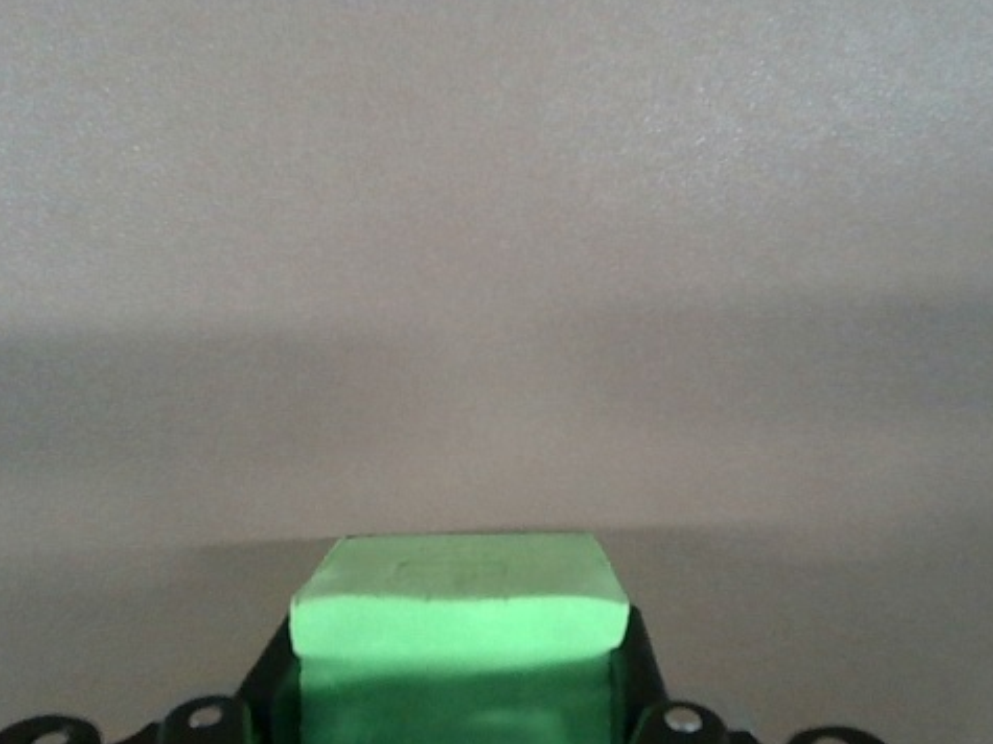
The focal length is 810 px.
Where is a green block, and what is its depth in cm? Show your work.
Location: (456, 688)
Edges: (304, 694), (609, 694)
Size in the image = 609 - 304 = 305 px
Actual size ≈ 4.9 cm
Depth = focal length · actual size / size in the image = 810 · 4.9 / 305 = 13.0 cm
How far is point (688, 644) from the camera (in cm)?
19.5
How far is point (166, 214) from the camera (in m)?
0.173
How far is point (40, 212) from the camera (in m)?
0.171
